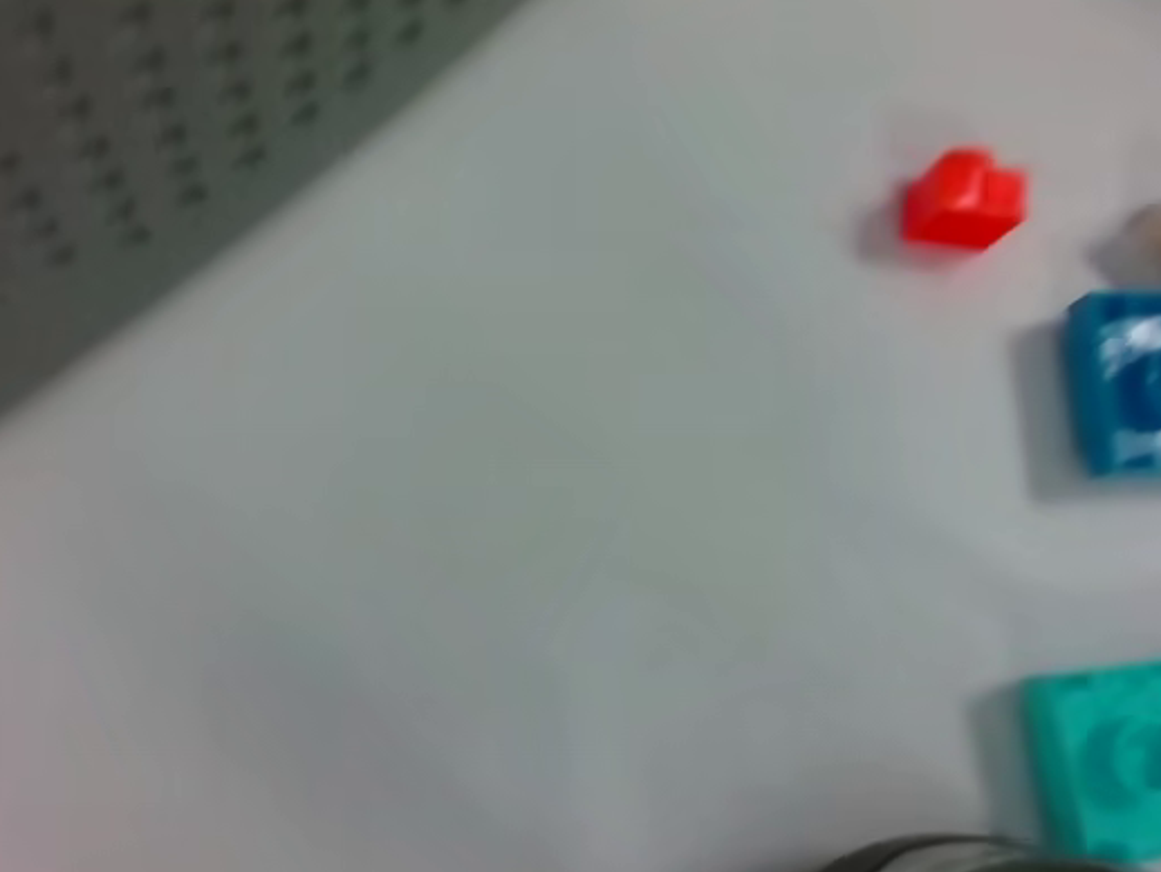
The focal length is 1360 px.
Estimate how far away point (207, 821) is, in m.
0.219
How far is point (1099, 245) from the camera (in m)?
0.249
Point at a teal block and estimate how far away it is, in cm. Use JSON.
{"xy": [1117, 734], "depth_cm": 22.5}
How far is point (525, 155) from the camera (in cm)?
24.3
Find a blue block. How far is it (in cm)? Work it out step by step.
Location: (1130, 341)
Edge pixels: (1134, 292), (1134, 474)
Span in the image = 474 − 292 = 182 px
Physical span ≈ 3.2 cm
Depth = focal length × physical span ÷ span in the image = 1360 × 3.2 ÷ 182 = 23.9 cm
